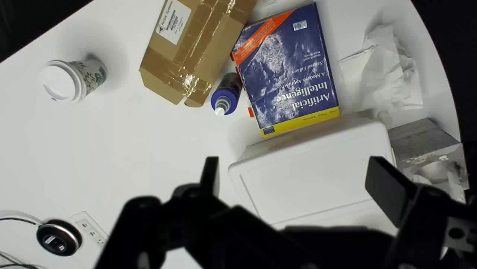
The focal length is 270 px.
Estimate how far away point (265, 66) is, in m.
0.572
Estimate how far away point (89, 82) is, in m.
0.582
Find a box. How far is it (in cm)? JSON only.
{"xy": [199, 25], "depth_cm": 54.3}
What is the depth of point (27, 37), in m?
1.516
